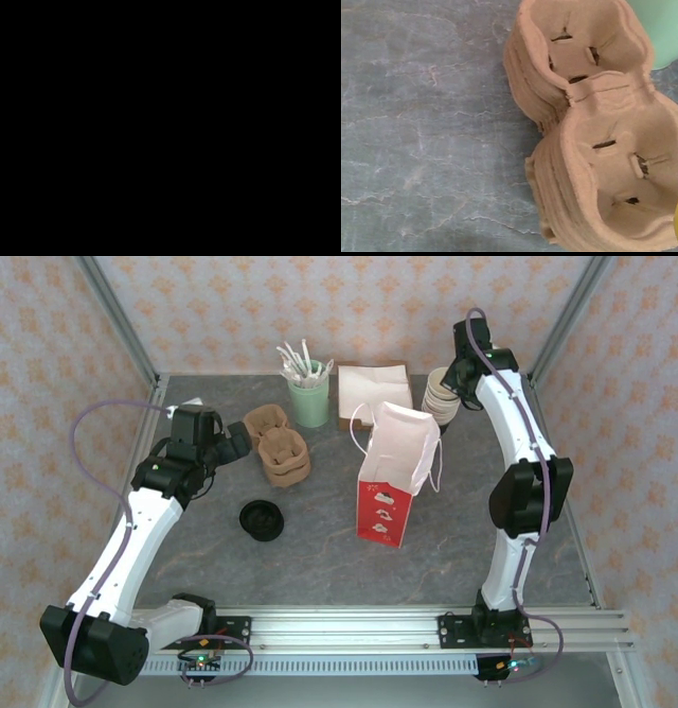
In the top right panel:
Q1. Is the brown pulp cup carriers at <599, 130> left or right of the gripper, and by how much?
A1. 0.074 m right

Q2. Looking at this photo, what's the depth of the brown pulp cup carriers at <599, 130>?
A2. 0.265 m

